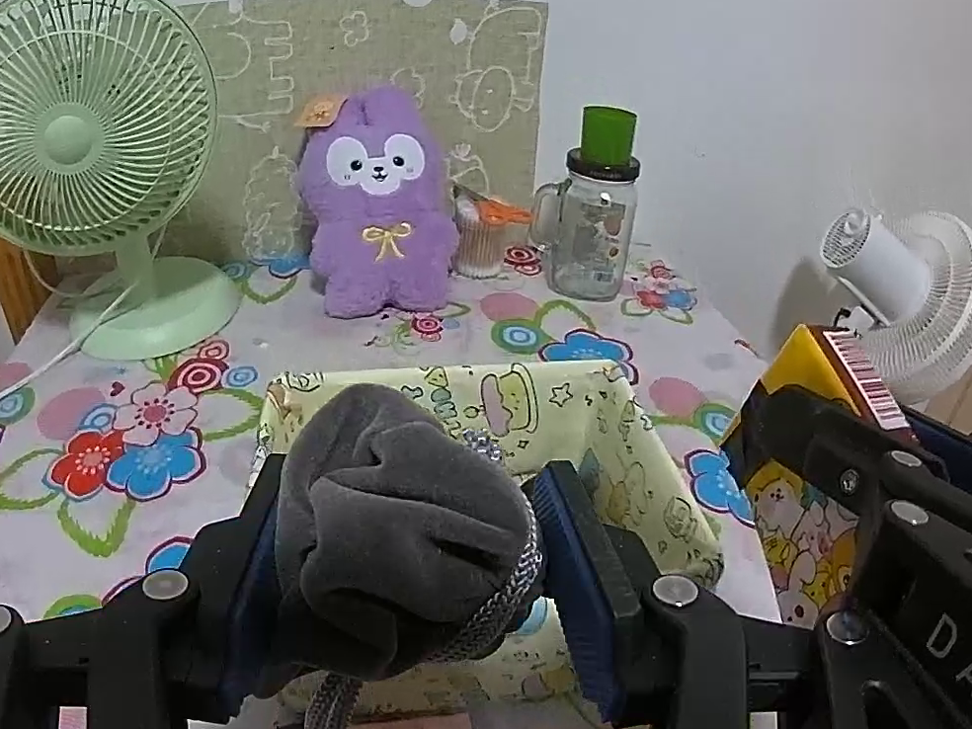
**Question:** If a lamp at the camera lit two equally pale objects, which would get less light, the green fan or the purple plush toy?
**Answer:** The purple plush toy

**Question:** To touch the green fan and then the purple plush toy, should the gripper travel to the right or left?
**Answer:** Right

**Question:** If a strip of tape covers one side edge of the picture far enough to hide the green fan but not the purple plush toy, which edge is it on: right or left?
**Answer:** Left

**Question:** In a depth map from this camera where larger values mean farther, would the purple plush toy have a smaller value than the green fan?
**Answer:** No

